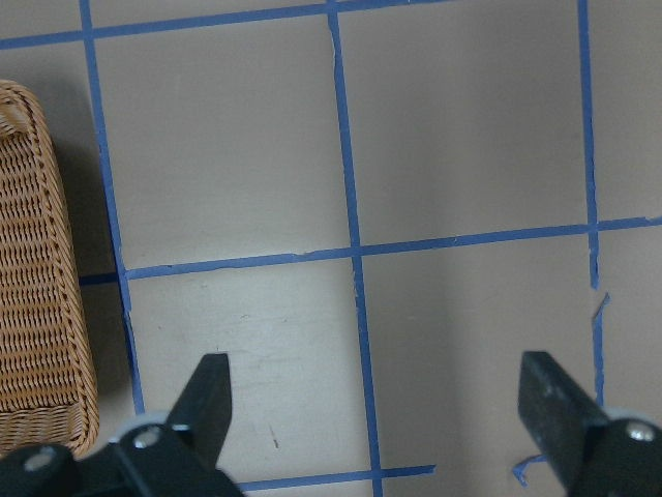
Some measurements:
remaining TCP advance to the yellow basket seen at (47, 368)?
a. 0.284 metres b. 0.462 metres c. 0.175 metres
a
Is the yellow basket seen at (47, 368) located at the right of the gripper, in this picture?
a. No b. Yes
a
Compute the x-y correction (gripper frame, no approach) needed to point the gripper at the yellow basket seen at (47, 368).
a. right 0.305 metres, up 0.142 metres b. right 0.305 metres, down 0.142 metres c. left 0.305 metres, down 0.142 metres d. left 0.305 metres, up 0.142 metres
c
